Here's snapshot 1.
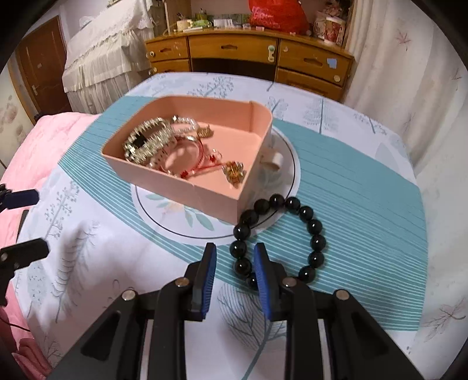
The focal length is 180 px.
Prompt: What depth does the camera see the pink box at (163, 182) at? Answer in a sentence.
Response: The estimated depth of the pink box at (163, 182) from the camera is 14.9cm.

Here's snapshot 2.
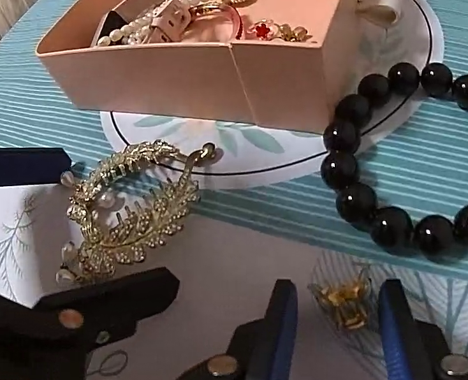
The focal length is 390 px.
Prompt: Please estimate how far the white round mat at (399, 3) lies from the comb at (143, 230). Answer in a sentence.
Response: The white round mat at (399, 3) and the comb at (143, 230) are 15.3cm apart.

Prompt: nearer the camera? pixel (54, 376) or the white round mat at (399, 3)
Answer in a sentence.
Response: Of pixel (54, 376) and the white round mat at (399, 3), the shallower in depth is pixel (54, 376).

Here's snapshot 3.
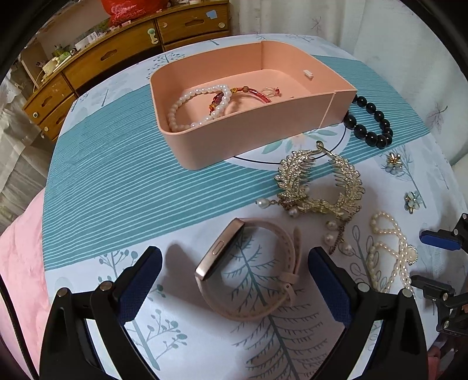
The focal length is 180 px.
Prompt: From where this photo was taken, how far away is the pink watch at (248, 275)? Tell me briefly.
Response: The depth of the pink watch at (248, 275) is 11.4cm.

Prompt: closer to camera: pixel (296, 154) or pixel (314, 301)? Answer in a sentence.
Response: Of pixel (296, 154) and pixel (314, 301), the lower depth value goes to pixel (314, 301).

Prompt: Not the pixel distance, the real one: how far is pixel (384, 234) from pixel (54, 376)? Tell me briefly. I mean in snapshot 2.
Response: As the crow flies, pixel (384, 234) to pixel (54, 376) is 11.2cm.

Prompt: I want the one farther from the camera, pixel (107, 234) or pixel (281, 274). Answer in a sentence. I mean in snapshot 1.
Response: As for pixel (107, 234) and pixel (281, 274), the farther away is pixel (107, 234).

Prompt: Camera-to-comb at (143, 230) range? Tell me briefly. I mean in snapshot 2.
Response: The comb at (143, 230) sits 14.9cm from the camera.

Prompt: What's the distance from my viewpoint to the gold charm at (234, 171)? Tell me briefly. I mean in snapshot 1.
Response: The gold charm at (234, 171) sits 18.8cm from the camera.

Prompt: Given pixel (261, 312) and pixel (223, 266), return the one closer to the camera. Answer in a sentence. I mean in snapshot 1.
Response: In the comparison between pixel (261, 312) and pixel (223, 266), the closer to the camera is pixel (261, 312).

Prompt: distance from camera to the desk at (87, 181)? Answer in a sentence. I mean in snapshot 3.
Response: The distance from the camera to the desk at (87, 181) is 15.1cm.

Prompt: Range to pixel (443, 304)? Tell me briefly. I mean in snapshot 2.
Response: The distance from the camera to pixel (443, 304) is 11.4cm.

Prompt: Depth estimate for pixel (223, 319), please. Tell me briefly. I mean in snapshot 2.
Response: Pixel (223, 319) sits 13.6cm from the camera.

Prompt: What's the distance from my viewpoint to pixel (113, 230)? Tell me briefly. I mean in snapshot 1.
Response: The camera sees pixel (113, 230) at a depth of 16.1cm.

